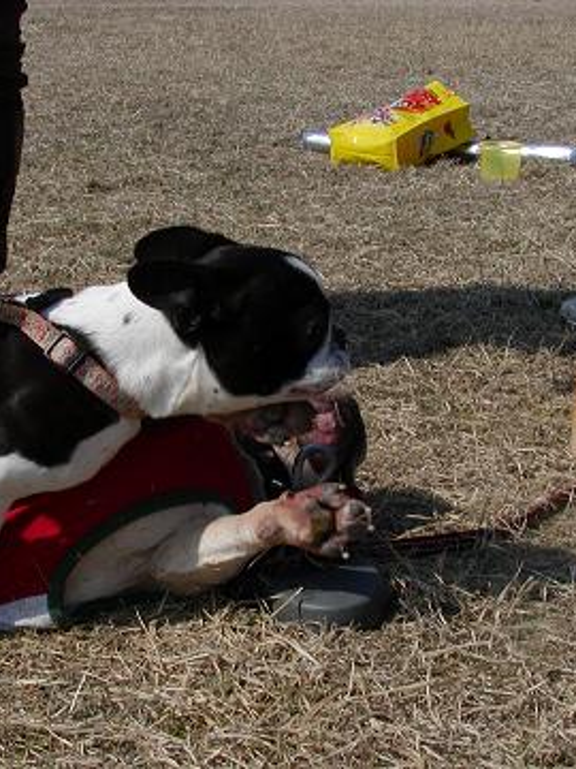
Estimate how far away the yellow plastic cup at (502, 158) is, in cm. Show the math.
Edge pixels: (478, 161), (522, 161)
Real size: about 19.8 cm
Size in the image = 522 - 478 = 44 px
Focal length: about 1290 px
Distance = focal length * real size / size in the image = 1290 * 19.8 / 44 = 580.5 cm
